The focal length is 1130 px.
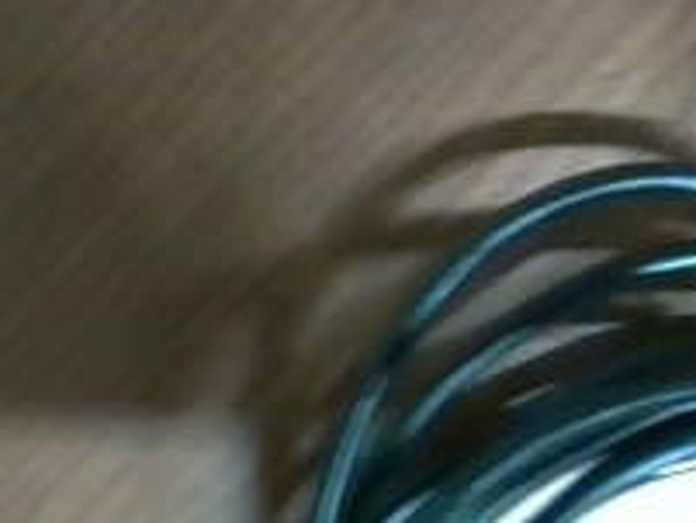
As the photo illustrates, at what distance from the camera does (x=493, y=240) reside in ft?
0.53

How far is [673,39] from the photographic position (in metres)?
0.17

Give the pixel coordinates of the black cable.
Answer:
[472,434]

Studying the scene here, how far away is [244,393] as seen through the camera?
0.568 feet

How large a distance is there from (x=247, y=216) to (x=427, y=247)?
0.03 meters

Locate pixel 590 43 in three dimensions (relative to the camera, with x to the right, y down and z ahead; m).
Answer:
(0.034, -0.031, 0.173)

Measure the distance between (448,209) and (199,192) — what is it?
0.04m

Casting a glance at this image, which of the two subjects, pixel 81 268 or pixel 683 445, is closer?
pixel 683 445

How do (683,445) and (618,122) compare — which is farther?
(618,122)

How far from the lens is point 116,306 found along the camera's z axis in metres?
0.17

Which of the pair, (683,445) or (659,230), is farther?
(659,230)

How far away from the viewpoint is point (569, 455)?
0.15 metres

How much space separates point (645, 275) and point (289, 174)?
0.05 metres

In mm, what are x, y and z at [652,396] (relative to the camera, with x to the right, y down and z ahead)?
(38, 18, 149)

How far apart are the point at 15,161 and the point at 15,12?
0.074 feet

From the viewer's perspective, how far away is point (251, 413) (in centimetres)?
17.3

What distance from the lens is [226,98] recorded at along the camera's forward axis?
17.1cm

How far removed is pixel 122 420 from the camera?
0.17 m
